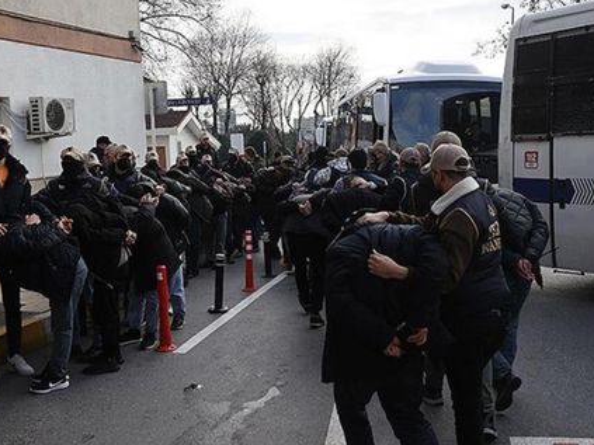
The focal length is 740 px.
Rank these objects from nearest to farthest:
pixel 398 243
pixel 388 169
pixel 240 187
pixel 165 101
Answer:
pixel 398 243, pixel 388 169, pixel 240 187, pixel 165 101

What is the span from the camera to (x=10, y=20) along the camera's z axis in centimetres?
1178

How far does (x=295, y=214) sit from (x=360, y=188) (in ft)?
3.36

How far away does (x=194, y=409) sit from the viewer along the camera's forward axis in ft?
18.0

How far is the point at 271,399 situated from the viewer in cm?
566

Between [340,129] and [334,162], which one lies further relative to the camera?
[340,129]

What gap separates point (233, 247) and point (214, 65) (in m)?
39.6

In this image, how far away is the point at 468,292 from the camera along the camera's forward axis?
373 centimetres

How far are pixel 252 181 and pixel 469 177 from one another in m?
9.47

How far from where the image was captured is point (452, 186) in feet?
12.2

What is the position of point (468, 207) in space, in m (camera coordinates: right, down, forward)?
(0.84, -0.08, 3.62)

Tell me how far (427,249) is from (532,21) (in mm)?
6424

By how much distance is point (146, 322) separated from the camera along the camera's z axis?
7.12 metres

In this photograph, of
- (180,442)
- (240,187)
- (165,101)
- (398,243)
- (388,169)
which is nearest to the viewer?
(398,243)

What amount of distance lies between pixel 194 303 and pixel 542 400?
4.89 m

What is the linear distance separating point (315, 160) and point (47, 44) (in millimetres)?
5788

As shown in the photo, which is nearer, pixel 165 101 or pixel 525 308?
pixel 525 308

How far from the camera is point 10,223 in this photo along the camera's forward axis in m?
6.07

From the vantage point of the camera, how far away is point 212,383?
6.06m

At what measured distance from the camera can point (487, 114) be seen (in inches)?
503

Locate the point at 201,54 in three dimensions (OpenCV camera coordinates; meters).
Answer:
(-5.74, -10.12, 44.69)

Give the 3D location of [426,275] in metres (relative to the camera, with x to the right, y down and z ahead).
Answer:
(0.61, 0.25, 3.50)

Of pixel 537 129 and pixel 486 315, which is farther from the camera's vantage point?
pixel 537 129
